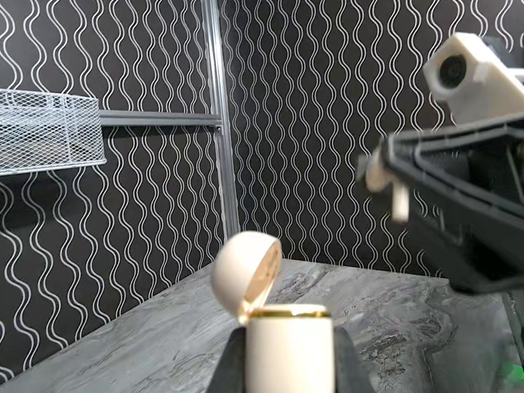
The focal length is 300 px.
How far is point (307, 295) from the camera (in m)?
0.649
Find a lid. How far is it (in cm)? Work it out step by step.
Pixel: (257, 249)
Edge pixels: (225, 309), (263, 233)
Apparent span = √((263 - 225)² + (309 - 233)²) = 85 px
True span ≈ 2.4 cm
Depth = focal length × true span / apparent span = 300 × 2.4 / 85 = 8.5 cm
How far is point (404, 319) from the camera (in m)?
0.541
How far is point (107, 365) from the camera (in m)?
0.487
